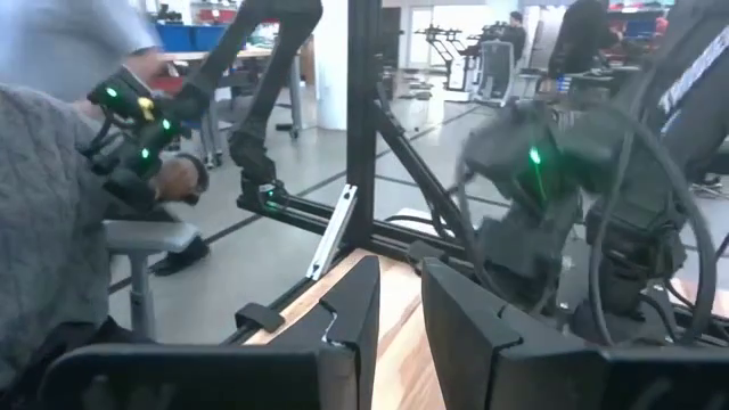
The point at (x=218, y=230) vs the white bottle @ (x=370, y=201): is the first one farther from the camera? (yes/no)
This image doesn't seem to have a white bottle in it.

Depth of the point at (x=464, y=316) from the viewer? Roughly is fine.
The point at (x=464, y=316) has a depth from the camera of 7 cm.

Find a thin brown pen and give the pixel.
I don't see any thin brown pen in this image.

